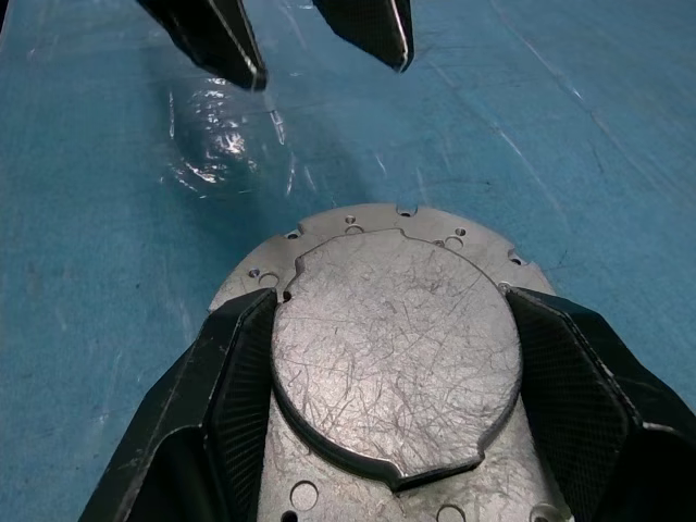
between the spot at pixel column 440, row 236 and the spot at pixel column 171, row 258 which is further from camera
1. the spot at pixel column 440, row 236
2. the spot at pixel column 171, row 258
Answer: 2
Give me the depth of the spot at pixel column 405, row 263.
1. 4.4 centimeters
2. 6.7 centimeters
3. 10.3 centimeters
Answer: 3
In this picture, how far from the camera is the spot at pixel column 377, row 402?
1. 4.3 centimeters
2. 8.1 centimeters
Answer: 2
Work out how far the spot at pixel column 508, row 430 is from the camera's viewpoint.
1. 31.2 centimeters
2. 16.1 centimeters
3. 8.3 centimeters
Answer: 3
